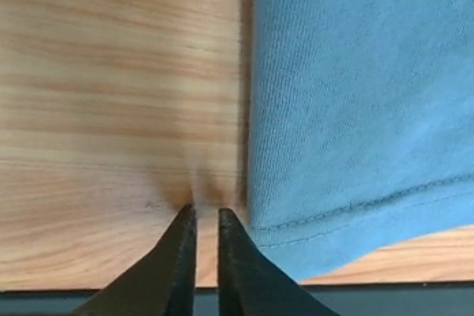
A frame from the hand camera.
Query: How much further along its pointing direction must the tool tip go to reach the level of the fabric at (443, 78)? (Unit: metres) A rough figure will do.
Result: 0.02 metres.
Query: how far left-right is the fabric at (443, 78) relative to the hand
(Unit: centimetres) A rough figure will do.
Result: Right: 6 centimetres.
